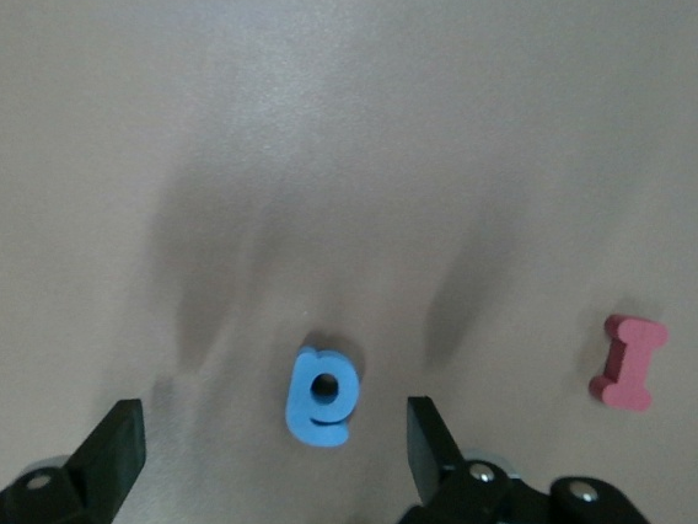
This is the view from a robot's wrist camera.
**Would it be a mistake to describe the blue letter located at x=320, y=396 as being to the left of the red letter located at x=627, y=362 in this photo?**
No.

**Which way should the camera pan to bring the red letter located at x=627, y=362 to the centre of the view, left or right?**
Right.

